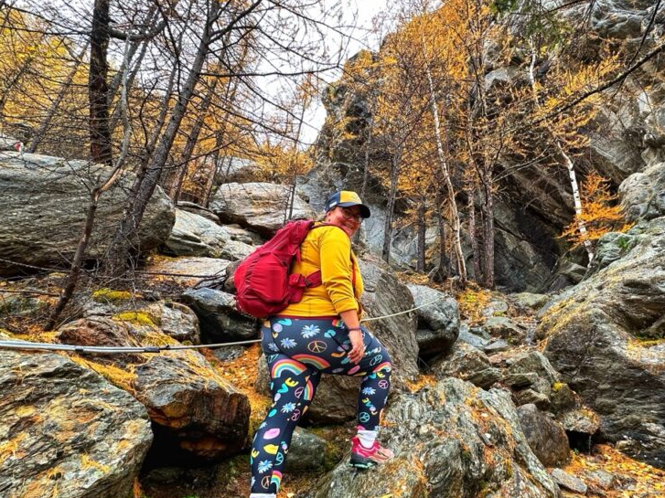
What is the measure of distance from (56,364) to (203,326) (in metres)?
3.26

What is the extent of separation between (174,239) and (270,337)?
317 inches

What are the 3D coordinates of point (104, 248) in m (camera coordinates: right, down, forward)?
(-3.69, 0.02, 6.79)

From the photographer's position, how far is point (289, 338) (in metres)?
3.02

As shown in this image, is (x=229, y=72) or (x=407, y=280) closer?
(x=229, y=72)

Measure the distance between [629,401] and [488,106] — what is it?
15.3 metres

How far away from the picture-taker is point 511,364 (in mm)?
6348

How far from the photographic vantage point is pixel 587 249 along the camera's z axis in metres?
18.1

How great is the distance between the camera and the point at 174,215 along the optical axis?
8.71 metres

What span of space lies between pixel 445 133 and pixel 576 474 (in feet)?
49.5

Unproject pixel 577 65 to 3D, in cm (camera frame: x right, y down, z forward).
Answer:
(1160, -861, 1725)

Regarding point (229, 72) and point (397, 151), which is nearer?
point (229, 72)

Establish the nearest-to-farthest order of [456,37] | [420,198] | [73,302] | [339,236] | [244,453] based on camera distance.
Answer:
[339,236], [244,453], [73,302], [456,37], [420,198]

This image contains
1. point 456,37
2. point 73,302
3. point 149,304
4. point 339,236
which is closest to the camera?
point 339,236

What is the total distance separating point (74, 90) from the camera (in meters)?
6.32

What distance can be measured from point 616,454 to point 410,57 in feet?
53.1

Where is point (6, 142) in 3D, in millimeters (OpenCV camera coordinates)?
(-5844, -1901, 7856)

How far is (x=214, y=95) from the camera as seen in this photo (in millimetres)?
6456

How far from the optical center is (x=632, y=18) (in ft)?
58.4

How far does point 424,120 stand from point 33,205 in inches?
579

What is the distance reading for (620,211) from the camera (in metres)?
16.3

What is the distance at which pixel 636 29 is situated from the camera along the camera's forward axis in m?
18.2
